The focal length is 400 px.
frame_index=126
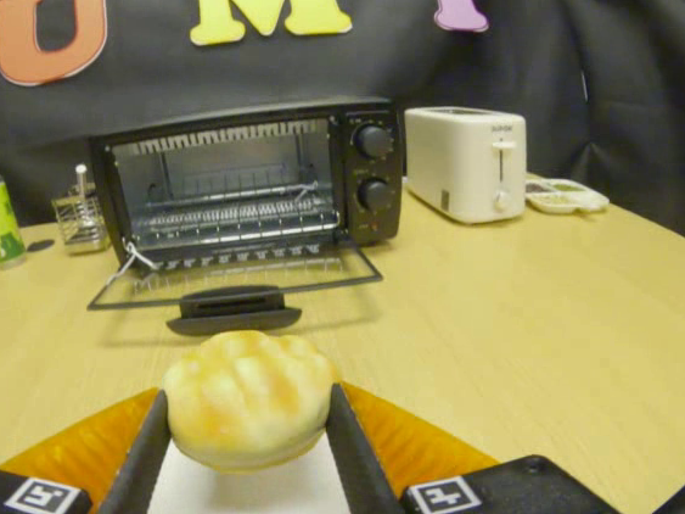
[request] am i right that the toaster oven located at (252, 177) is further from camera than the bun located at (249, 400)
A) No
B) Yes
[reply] B
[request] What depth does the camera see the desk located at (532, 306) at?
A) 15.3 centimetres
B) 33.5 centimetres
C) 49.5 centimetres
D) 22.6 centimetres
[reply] B
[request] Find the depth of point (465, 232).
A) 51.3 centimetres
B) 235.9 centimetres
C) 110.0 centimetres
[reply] A
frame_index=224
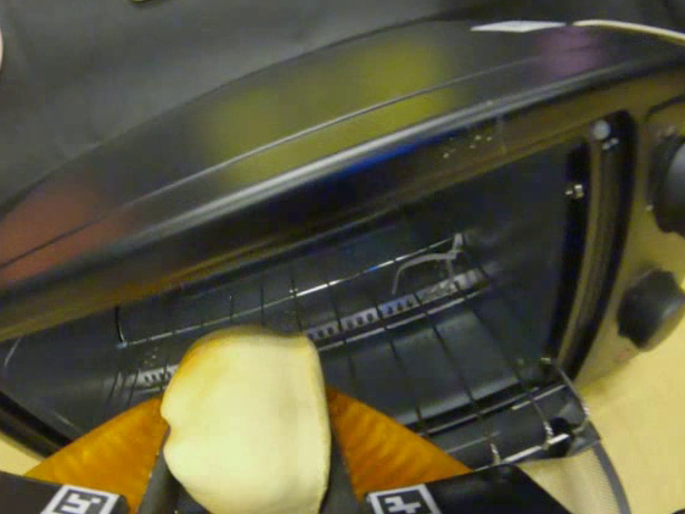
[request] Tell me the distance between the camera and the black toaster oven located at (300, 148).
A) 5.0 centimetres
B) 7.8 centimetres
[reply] B
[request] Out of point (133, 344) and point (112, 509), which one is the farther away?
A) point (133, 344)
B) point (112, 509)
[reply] A
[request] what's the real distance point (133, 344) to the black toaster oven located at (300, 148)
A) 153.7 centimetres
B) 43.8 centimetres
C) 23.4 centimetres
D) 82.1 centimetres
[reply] C
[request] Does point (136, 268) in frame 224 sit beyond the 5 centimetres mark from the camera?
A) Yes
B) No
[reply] A
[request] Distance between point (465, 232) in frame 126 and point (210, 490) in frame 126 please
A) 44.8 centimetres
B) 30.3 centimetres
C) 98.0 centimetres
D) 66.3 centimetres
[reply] A
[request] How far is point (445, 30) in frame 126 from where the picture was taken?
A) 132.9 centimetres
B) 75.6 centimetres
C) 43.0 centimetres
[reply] B
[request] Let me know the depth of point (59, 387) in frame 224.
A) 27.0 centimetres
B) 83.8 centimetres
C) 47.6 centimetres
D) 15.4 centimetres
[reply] D
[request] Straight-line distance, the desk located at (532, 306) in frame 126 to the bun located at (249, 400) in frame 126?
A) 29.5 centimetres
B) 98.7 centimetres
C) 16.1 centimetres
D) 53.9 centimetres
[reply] A
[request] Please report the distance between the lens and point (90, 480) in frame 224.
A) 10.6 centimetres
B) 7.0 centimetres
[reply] B
